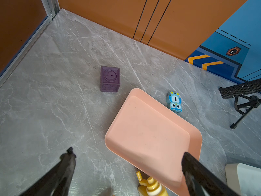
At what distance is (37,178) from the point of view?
0.784ft

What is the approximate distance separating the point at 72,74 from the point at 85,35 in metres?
0.161

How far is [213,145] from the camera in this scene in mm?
401

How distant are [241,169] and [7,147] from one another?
70.1 cm

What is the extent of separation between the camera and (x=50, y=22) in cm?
41.7

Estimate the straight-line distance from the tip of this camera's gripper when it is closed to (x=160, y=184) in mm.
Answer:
201

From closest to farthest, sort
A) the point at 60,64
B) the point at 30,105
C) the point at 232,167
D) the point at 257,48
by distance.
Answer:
the point at 30,105 < the point at 60,64 < the point at 232,167 < the point at 257,48

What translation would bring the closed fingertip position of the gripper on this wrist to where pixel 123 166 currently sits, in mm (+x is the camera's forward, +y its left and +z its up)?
(199, 18, -121)

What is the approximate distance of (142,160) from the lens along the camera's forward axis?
0.314 meters

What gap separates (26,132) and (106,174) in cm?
21.3

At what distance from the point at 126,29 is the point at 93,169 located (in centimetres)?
48.3

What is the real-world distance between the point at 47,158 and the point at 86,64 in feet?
0.869

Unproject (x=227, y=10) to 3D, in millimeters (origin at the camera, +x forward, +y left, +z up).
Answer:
(346, -307, 262)

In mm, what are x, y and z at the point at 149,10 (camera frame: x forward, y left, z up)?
(387, -67, 292)

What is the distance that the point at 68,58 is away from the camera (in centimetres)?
35.3

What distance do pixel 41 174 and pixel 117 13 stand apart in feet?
1.681

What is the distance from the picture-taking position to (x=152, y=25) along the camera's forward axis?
427 millimetres

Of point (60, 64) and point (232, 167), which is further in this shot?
point (232, 167)

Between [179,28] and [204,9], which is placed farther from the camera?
[179,28]

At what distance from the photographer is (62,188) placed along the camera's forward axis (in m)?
0.077

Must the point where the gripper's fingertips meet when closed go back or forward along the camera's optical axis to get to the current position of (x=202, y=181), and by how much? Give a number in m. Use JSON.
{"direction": "back", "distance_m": 0.022}

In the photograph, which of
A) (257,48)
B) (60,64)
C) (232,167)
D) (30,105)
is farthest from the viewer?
(257,48)

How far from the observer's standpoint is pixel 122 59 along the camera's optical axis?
0.416 meters

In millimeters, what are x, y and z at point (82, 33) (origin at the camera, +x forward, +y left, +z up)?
(402, 178, 223)

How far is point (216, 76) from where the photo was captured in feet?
1.793

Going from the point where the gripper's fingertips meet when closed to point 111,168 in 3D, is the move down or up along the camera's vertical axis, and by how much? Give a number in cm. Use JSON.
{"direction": "down", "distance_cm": 12.1}
